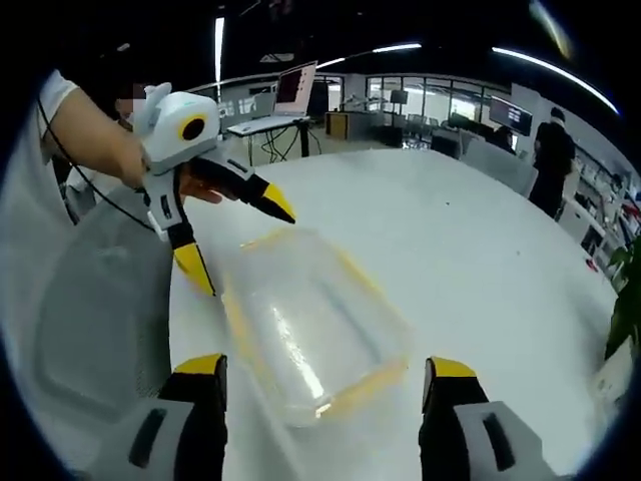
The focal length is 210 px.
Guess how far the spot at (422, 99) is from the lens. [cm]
About 422.4 cm from the camera.

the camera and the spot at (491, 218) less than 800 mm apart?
yep

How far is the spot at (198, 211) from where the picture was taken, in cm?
Approximately 43.3 cm.

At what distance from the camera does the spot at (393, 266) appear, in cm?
Approximately 28.3 cm.

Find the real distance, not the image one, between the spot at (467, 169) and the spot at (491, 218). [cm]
They're about 49.1 cm apart.

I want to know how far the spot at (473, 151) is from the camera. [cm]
Its depth is about 86.5 cm.

